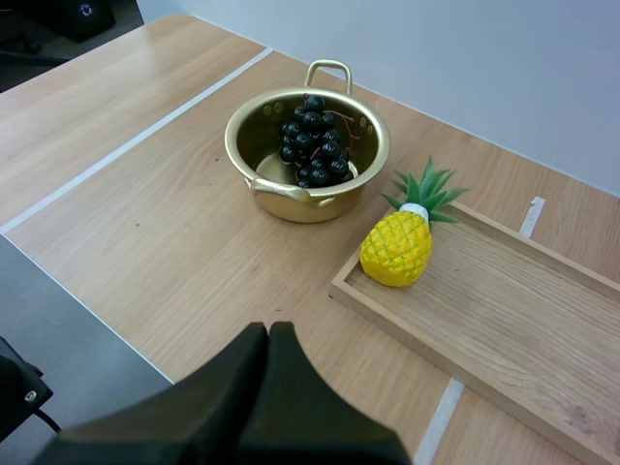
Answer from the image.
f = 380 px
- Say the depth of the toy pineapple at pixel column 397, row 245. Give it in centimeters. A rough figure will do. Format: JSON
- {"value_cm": 31}
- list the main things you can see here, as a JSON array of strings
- ["pot", "bunch of dark grapes", "toy pineapple", "wooden tray", "table", "gripper"]
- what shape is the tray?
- rectangular, with a raised rim
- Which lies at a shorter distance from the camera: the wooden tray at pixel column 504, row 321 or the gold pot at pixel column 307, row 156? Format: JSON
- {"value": "wooden tray"}
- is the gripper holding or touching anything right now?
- No, it doesn't appear to be holding or touching anything.
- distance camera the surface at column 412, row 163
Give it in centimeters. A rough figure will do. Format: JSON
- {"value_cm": 46}
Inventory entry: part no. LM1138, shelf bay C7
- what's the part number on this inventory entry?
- LM1138
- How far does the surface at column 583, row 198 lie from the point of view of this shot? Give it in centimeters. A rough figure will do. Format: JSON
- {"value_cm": 44}
